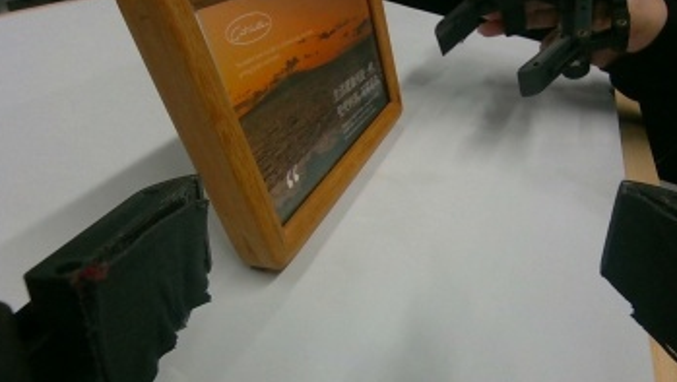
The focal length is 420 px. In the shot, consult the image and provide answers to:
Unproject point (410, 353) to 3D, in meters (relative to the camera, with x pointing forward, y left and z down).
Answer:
(0.168, -0.029, 0.065)

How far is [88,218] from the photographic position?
20.5 cm

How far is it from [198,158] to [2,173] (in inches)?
5.11

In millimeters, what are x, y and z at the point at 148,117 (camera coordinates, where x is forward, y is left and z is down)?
(276, 121, -47)

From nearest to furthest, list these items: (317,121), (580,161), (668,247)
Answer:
(668,247), (317,121), (580,161)

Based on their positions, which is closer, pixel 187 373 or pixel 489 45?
pixel 187 373

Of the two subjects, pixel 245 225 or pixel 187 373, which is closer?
pixel 187 373

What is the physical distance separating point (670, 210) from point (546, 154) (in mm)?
251

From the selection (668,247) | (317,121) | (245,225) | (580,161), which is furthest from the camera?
(580,161)

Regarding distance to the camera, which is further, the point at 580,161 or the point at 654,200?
the point at 580,161

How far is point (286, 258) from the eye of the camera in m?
0.19

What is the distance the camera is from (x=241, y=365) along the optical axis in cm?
15.8

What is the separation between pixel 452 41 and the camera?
33.8 cm

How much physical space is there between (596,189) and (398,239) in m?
0.15

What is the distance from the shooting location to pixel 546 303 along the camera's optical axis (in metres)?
0.19

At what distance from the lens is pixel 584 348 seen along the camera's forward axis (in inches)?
6.95

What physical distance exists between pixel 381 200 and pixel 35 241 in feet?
0.54

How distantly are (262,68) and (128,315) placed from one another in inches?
5.17

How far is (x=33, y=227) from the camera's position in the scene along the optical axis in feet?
0.65

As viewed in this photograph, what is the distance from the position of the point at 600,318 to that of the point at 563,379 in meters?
0.04

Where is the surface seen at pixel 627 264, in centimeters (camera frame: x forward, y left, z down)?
(7.7, -5.5, 1.4)

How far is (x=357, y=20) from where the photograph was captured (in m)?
0.24

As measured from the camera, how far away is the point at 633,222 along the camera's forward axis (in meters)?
0.07
